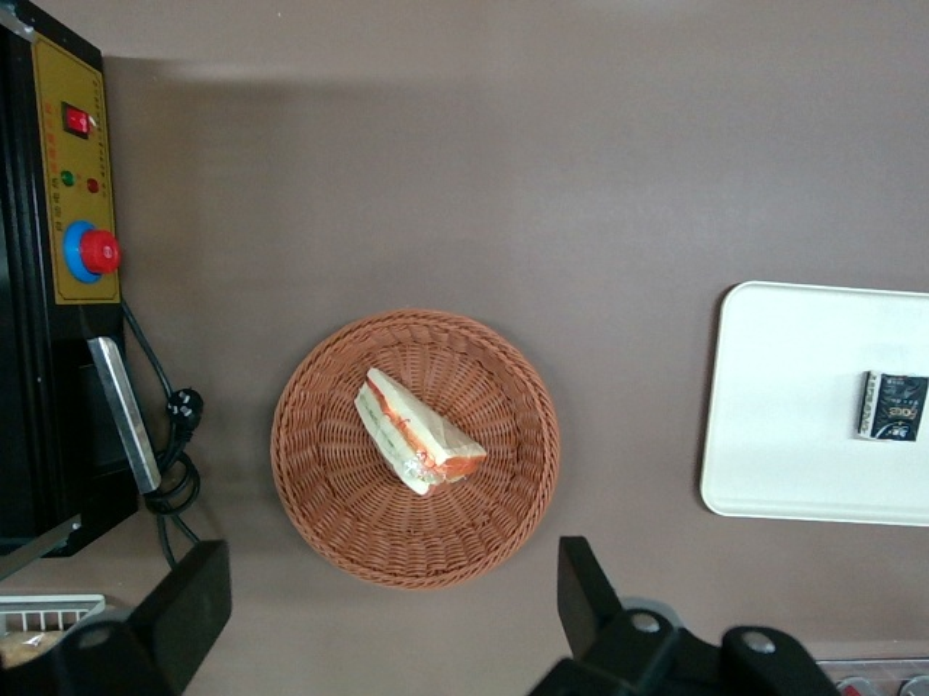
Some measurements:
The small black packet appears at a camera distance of 61.8 centimetres.
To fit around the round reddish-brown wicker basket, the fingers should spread 29.3 centimetres.
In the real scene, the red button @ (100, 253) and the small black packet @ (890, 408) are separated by 83.5 centimetres, point to point.
